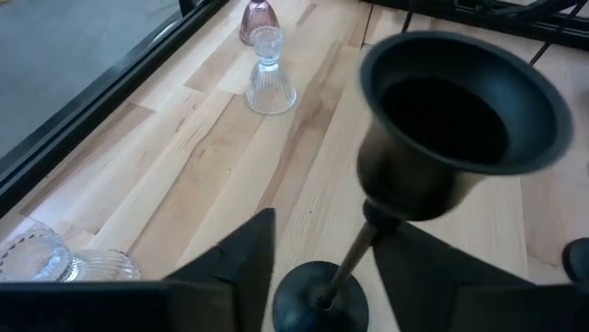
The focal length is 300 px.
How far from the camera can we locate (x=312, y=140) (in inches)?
14.54

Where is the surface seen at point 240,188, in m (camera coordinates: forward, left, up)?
(0.326, 0.062, -0.022)

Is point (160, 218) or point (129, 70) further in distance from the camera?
point (129, 70)

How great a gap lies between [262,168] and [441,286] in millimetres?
289

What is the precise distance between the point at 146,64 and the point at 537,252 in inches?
20.67

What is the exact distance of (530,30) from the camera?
0.514 m

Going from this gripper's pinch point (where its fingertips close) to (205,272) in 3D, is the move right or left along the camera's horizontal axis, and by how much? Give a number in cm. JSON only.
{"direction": "left", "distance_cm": 2.9}

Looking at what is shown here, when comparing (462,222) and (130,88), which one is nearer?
(462,222)

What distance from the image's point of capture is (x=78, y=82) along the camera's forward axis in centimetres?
185.7

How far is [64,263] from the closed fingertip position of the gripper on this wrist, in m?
0.195

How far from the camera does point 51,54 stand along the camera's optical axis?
1990mm

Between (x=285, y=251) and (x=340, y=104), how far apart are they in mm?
217

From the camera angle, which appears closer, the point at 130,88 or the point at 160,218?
the point at 160,218

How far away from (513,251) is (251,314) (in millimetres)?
311

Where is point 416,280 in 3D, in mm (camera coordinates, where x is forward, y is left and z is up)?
(73, -29, -28)

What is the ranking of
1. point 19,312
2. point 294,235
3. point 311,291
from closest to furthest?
point 19,312, point 311,291, point 294,235

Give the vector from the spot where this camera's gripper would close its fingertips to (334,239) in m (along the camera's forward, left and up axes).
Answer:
(0.188, -0.027, -0.052)

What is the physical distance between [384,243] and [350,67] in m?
0.405

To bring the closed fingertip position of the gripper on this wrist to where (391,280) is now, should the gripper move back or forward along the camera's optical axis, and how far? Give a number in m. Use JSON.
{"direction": "back", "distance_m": 0.022}

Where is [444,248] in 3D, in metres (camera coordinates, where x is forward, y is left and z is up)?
(0.074, -0.037, -0.020)

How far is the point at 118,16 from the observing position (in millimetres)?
2272

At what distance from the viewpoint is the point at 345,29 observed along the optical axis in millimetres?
513

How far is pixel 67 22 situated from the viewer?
7.231 feet

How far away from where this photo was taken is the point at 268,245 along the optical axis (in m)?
0.088

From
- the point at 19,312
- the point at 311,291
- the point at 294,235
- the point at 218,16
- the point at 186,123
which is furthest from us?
the point at 218,16

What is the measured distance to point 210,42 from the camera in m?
0.477

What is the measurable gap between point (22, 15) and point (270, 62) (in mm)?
2946
